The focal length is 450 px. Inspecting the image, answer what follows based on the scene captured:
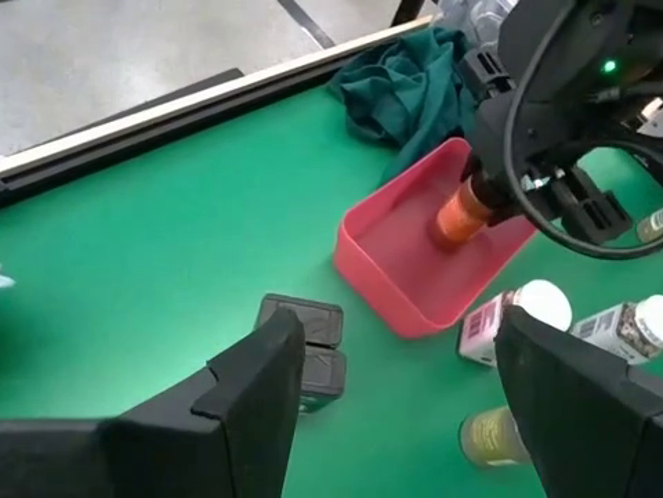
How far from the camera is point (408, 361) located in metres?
0.404

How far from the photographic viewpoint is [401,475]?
1.175 ft

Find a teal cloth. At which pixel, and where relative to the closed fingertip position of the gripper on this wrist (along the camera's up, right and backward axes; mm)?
(404,83), offset (196, 61, -364)

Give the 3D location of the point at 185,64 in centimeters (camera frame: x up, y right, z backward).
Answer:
(65.8, -51.8, -162.8)

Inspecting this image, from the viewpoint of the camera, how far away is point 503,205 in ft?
1.263

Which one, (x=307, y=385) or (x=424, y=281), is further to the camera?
(x=424, y=281)

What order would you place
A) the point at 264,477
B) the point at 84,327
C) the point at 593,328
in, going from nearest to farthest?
1. the point at 264,477
2. the point at 84,327
3. the point at 593,328

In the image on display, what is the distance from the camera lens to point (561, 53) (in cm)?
22.2

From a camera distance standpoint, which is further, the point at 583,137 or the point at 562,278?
the point at 562,278

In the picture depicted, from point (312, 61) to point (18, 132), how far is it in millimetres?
1224

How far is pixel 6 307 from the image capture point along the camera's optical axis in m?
0.345

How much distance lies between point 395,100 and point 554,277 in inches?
10.48

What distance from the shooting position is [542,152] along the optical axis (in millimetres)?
276

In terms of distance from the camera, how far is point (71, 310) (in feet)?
1.165

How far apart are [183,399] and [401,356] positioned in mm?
360

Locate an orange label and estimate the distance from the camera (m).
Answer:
[466,219], 0.415 m

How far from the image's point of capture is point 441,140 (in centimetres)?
48.7

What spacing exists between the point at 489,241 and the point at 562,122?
0.226 meters

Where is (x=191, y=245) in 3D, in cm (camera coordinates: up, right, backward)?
(0.3, -12.3, -40.3)
